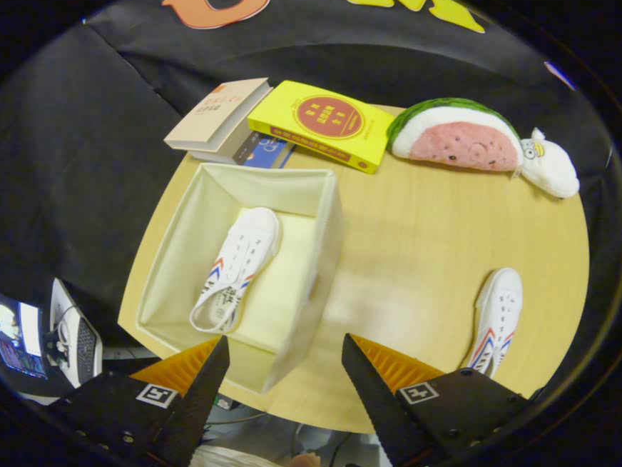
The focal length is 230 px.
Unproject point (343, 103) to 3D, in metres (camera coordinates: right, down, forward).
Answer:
(0.077, -0.320, 0.418)

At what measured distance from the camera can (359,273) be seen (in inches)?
14.00

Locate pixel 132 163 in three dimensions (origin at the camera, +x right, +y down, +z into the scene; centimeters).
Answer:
(-67.8, -32.4, 64.5)

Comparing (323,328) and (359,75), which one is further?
(359,75)

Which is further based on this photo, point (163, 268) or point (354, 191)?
point (354, 191)

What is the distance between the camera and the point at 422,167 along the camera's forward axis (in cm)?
41.1

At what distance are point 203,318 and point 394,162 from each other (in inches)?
19.21

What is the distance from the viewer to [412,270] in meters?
0.34

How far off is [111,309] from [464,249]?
1.29 m

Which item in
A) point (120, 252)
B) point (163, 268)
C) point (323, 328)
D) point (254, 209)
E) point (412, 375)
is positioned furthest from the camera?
point (120, 252)

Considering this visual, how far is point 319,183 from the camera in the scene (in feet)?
0.88

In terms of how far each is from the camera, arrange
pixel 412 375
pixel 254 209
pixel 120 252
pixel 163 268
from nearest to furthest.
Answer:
pixel 412 375, pixel 163 268, pixel 254 209, pixel 120 252

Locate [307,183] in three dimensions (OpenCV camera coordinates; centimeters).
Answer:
(-0.3, -6.9, 27.5)

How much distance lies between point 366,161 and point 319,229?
25.0 cm

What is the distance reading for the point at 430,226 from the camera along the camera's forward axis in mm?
362

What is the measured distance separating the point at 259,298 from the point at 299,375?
0.539 ft

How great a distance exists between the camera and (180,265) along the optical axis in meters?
0.29

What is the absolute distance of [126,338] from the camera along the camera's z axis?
70.7 cm

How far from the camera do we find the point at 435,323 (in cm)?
29.5

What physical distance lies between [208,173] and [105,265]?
33.34 inches

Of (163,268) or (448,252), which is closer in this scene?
(163,268)

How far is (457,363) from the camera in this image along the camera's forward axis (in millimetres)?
252

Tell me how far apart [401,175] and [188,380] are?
0.46m
